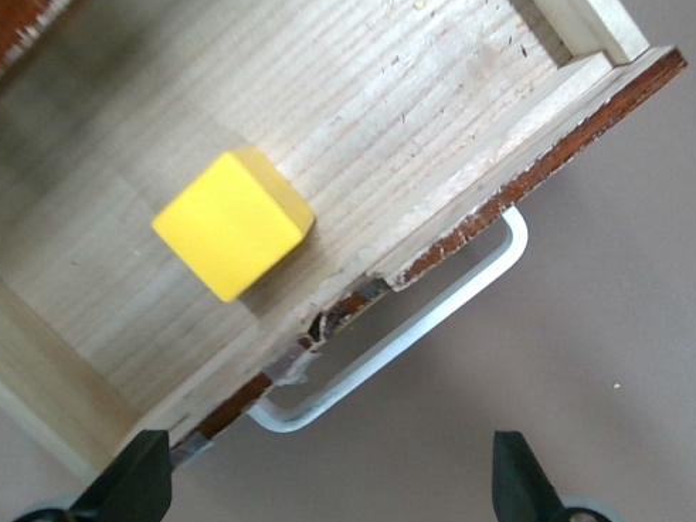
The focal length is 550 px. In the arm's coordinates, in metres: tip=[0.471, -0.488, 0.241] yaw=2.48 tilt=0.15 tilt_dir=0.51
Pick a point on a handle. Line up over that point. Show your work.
Handle: pixel (407, 332)
Going straight down, the gripper lands at: (374, 250)
Offset right in the picture: about 0.023 m
Offset up in the picture: about -0.007 m
Picture right, in the arm's axes = (cos(yaw), sin(yaw)) = (cos(2.48), sin(2.48)) = (-0.789, 0.614)
Picture up, in the arm's axes = (-sin(yaw), cos(yaw)) = (-0.614, -0.789)
Move = offset right * picture right + offset up * picture up = 0.023 * (-0.789, 0.614) + (-0.007) * (-0.614, -0.789) = (-0.014, 0.020) m
New position = tip + move = (0.471, -0.488) + (-0.014, 0.020) = (0.457, -0.468) m
Length of the move = sqrt((-0.014)^2 + 0.020^2) = 0.024 m
Already lined up (within 0.02 m)? 0.024 >= 0.02, so no
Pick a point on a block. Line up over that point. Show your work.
Block: pixel (233, 224)
Going straight down, the gripper lands at: (374, 250)
Offset right in the picture: about -0.052 m
Offset up in the picture: about 0.052 m
Picture right, in the arm's axes = (cos(yaw), sin(yaw)) = (cos(2.48), sin(2.48)) = (-0.789, 0.614)
Picture up, in the arm's axes = (-sin(yaw), cos(yaw)) = (-0.614, -0.789)
Move = offset right * picture right + offset up * picture up = -0.052 * (-0.789, 0.614) + 0.052 * (-0.614, -0.789) = (0.009, -0.073) m
New position = tip + move = (0.471, -0.488) + (0.009, -0.073) = (0.480, -0.561) m
Length of the move = sqrt(0.009^2 + (-0.073)^2) = 0.074 m
Already lined up (within 0.02 m)? 0.074 >= 0.02, so no
